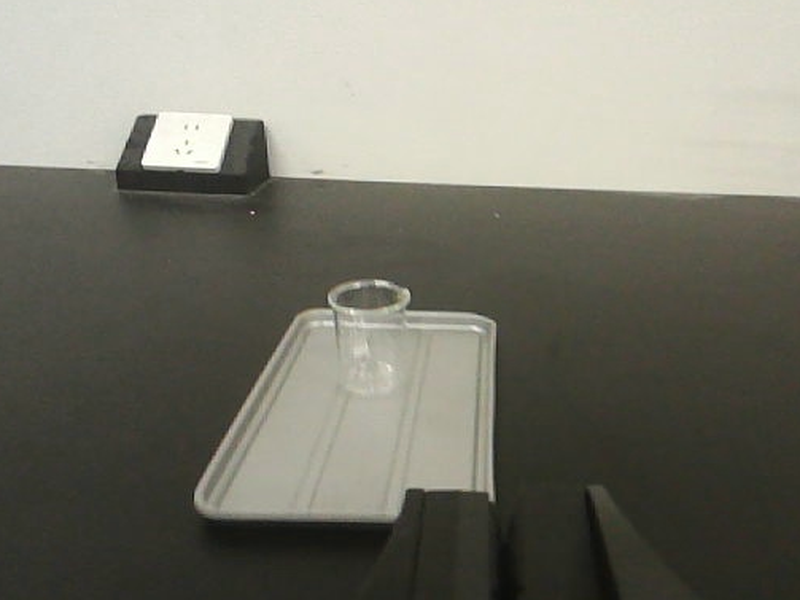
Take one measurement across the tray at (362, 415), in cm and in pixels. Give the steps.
Physical span ≈ 14.9 cm
Edge pixels: (238, 413), (492, 419)
Span in pixels = sqrt((492 - 238)^2 + (419 - 413)^2) = 254 px
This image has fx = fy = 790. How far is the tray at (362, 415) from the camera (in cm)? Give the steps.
Depth = focal length * physical span / span in pixels = 790 * 14.9 / 254 = 46.3 cm
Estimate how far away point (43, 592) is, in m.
0.338
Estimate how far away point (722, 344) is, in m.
0.596
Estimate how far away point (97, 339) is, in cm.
55.3
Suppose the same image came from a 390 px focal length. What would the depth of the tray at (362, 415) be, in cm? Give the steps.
Depth = focal length * physical span / span in pixels = 390 * 14.9 / 254 = 22.9 cm
